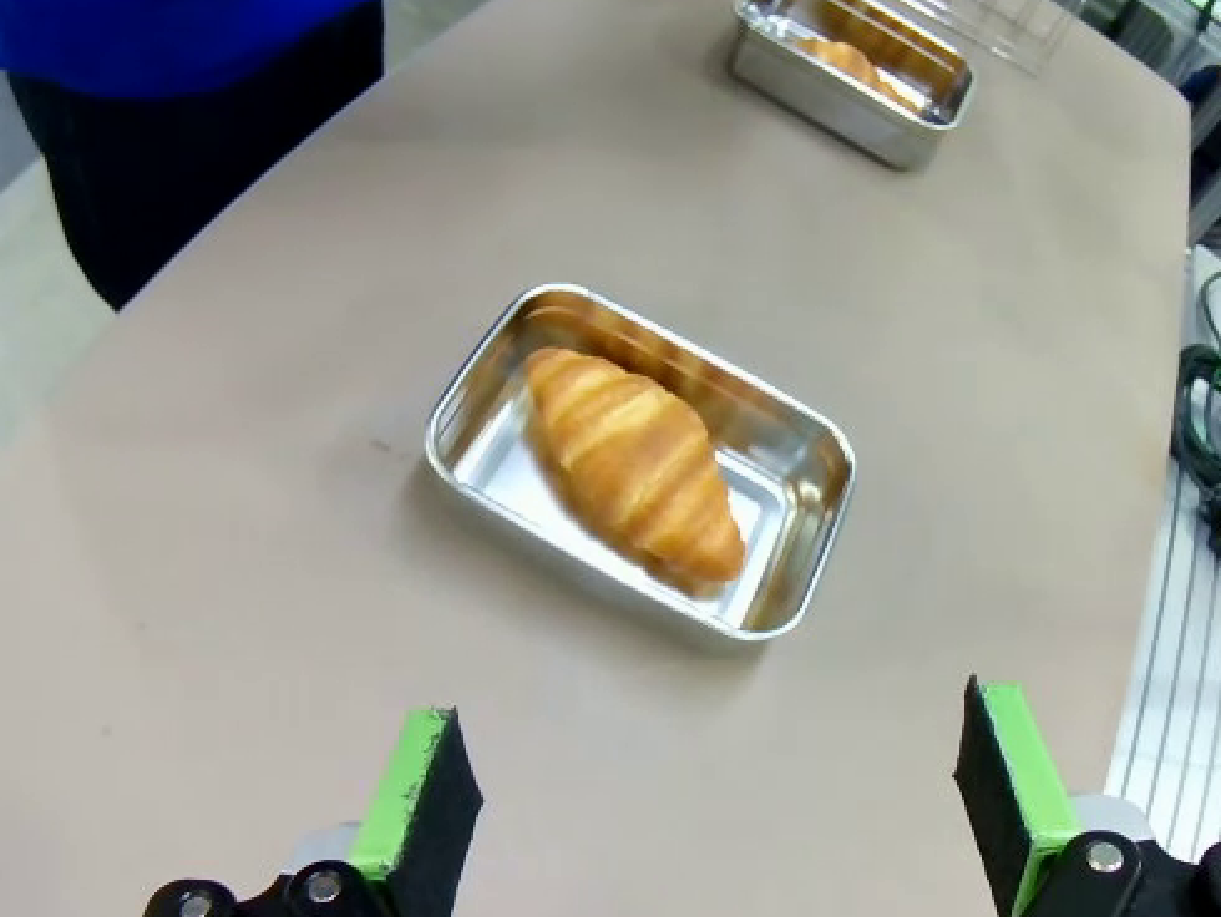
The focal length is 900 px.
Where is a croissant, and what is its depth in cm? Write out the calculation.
Pixel: (629, 462)
Endpoints: (529, 395), (740, 536)
Size in pixels = sqrt((740 - 529)^2 + (536 - 395)^2) = 254 px
Actual size ≈ 12.4 cm
Distance from the camera = focal length * actual size / size in pixels = 900 * 12.4 / 254 = 43.9 cm
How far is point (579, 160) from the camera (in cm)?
55.4
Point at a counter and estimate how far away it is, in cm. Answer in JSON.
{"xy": [200, 566], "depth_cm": 36.9}
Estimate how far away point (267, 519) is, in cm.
38.9
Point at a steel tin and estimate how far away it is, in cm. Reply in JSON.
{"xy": [594, 551], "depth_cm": 42.9}
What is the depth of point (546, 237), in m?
0.516
